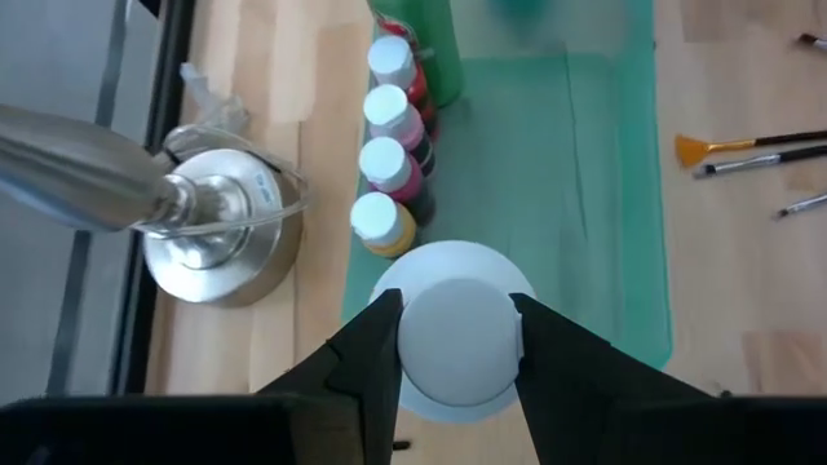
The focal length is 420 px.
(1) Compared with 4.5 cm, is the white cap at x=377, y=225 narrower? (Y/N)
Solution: Y
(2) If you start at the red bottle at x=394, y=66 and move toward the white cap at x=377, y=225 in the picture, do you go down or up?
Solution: Down
